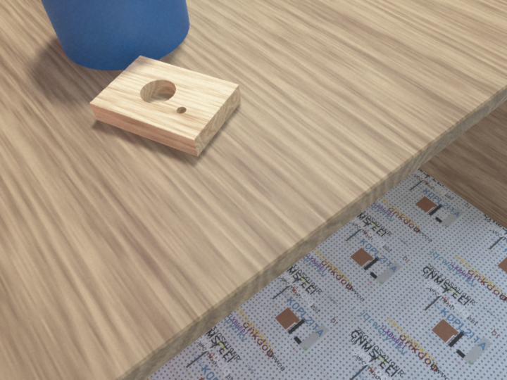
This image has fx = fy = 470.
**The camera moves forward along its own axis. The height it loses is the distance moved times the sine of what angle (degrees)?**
52 deg.

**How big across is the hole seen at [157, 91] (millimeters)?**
37 mm.

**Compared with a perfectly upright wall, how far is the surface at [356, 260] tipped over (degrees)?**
90 deg.

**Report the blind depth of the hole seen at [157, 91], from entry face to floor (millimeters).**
19 mm.

